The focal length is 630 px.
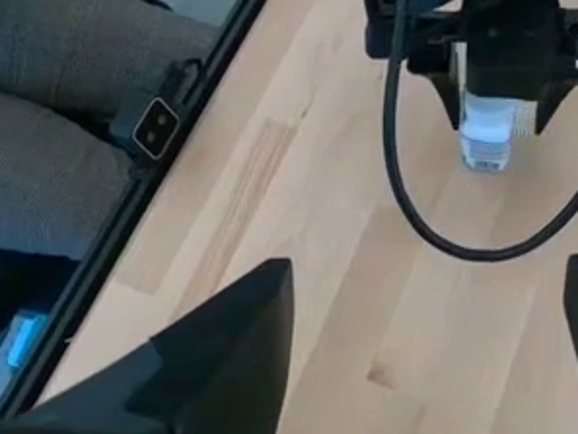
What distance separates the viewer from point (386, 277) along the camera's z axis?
495mm

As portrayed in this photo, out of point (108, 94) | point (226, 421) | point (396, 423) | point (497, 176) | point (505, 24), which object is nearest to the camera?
point (226, 421)

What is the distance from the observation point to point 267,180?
0.556m

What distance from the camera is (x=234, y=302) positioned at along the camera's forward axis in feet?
0.293

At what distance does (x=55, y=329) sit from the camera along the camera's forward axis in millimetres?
557

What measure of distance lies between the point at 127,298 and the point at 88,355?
0.052 metres

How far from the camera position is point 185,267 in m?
0.547

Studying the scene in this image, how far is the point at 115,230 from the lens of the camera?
57.5cm

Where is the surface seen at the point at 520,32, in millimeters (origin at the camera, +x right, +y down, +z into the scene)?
(125, -100, 326)

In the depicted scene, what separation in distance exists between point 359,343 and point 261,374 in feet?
1.336

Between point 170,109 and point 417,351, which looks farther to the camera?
point 170,109

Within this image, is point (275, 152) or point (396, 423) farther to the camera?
point (275, 152)

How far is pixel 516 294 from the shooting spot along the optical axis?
1.514 ft

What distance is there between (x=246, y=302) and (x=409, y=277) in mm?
415

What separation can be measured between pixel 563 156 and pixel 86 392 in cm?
49.0

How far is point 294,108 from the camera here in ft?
1.886

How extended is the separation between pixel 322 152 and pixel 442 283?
15.6cm

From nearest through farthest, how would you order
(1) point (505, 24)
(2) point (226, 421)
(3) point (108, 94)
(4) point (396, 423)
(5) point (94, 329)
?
(2) point (226, 421)
(1) point (505, 24)
(4) point (396, 423)
(5) point (94, 329)
(3) point (108, 94)

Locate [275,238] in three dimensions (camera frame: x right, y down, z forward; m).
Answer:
(-0.009, 0.017, 0.534)

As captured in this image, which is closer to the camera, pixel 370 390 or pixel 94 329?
pixel 370 390

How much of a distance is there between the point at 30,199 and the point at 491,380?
482mm

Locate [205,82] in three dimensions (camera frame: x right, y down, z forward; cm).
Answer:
(-7.6, -12.7, 60.8)

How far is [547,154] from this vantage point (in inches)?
19.40
